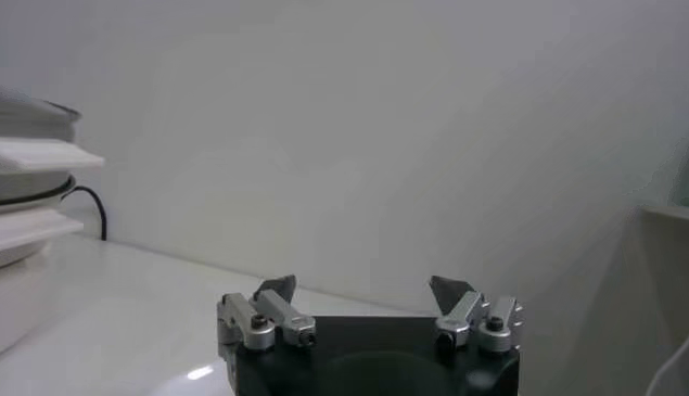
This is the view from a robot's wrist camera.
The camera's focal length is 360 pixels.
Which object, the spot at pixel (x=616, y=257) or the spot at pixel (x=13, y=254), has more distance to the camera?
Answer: The spot at pixel (x=616, y=257)
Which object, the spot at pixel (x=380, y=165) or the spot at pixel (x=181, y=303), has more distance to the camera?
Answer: The spot at pixel (x=380, y=165)
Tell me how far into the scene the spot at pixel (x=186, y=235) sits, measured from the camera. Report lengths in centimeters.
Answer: 60.9 cm
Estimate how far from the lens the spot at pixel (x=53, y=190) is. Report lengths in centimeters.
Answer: 32.8 cm
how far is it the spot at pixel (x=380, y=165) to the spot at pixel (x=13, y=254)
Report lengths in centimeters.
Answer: 43.8 cm
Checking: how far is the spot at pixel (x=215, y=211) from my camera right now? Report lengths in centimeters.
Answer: 59.7 cm
